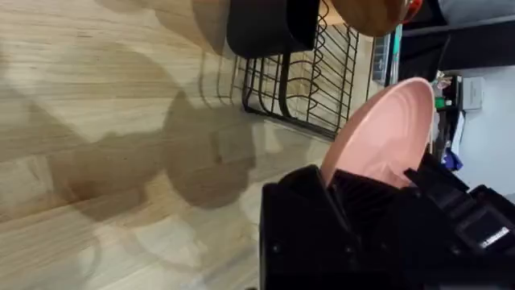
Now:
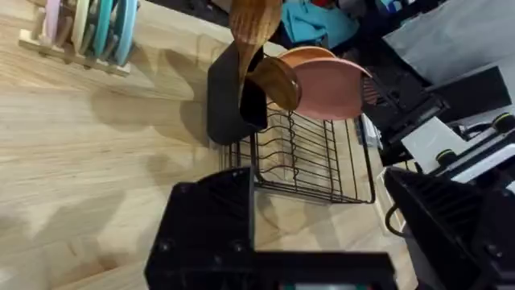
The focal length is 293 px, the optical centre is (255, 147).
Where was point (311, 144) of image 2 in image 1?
[330, 72]
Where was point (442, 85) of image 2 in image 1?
[459, 28]
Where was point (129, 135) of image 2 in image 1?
[121, 18]
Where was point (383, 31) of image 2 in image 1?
out of view
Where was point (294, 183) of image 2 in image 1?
[306, 116]
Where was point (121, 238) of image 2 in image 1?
[103, 162]
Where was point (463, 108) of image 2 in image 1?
[469, 58]
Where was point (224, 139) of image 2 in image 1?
[249, 51]
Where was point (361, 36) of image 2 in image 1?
out of view
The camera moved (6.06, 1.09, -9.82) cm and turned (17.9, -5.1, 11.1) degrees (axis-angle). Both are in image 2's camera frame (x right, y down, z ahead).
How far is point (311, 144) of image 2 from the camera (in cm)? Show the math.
Same point in image 1: (330, 72)
Lens distortion: small
Corrected for the turn = (330, 72) rotated by (-17.9, 5.1, -11.1) degrees = (348, 149)
Shift in x = 348 - 311 = 37 px
Pixels from centre = 348 - 255 = 93 px
Depth = (focal length * move right - pixels from centre * move ahead) / shift = (293 * 6.06 - 93 * (-9.82)) / 37 = (1775.58 - (-913.26)) / 37 = 2688.84 / 37 = 72.7 cm
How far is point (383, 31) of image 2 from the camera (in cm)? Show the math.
Same point in image 1: out of view, so can't triangulate
Depth ≈ 154.6 cm
